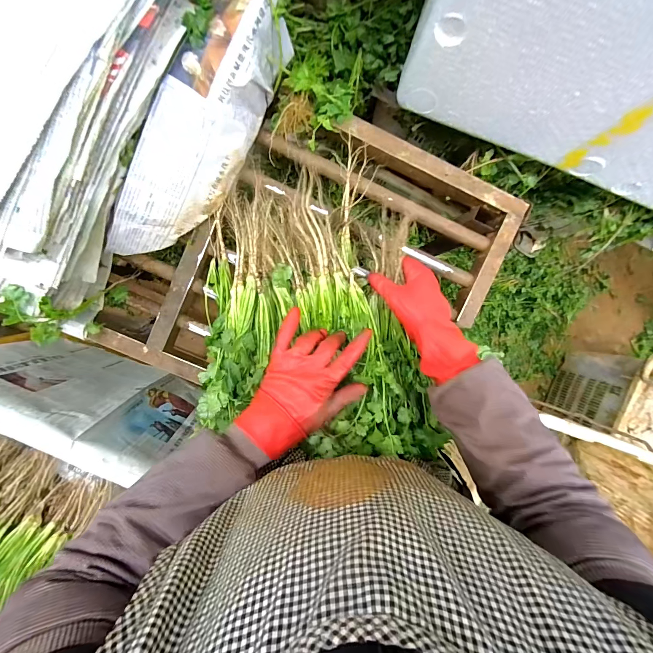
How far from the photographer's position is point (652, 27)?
27.5 cm

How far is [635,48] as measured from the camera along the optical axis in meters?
0.296

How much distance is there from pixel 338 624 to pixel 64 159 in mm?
414

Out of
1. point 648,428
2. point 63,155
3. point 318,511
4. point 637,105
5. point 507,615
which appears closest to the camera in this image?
point 507,615

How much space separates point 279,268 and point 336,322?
104 millimetres

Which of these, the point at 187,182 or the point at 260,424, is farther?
the point at 187,182

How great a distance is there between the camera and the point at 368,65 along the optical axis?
50.2cm

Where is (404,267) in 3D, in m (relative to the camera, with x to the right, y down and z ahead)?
(0.102, -0.077, 0.407)

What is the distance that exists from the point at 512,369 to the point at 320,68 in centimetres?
134.1

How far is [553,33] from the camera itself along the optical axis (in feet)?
0.992

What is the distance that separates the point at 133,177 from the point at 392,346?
1.246ft

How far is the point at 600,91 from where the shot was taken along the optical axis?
13.52 inches

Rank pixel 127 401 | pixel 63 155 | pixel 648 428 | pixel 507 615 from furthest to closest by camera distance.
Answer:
pixel 648 428 > pixel 127 401 > pixel 63 155 > pixel 507 615

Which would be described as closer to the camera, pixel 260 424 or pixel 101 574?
pixel 101 574

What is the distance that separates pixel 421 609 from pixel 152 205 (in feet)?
1.483

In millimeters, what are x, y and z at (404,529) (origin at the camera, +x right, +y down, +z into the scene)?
(45, 118, 181)

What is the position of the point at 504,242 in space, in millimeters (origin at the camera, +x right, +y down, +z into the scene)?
(266, -125, 464)

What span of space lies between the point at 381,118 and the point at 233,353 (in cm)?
62.6

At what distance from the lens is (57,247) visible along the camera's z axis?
317 mm

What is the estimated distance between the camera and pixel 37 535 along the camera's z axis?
0.533 meters

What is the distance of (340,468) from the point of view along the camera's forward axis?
0.262 m

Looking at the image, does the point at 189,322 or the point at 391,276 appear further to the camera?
the point at 189,322

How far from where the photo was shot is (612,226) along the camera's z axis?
22.56 inches
